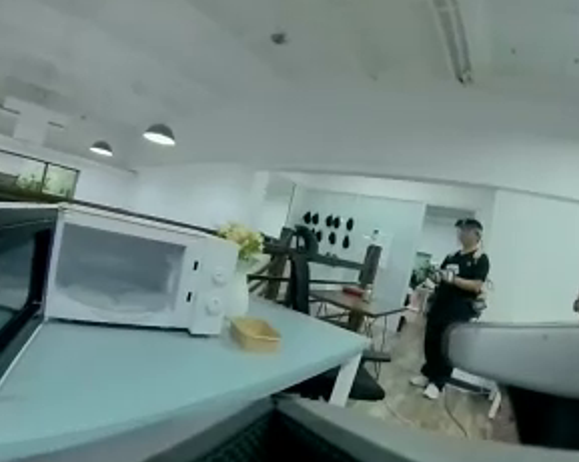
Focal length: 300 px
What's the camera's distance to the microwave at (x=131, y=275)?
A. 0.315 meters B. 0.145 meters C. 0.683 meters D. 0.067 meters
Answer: C
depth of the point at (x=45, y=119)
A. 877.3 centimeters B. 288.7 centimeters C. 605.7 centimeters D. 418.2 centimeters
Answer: D
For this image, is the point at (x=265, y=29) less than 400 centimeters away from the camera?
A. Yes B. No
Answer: A
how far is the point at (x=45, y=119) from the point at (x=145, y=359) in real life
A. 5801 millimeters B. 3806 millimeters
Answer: A
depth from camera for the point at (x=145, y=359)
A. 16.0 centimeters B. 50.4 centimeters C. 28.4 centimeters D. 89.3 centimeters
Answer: B
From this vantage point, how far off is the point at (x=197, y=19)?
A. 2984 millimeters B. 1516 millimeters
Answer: A
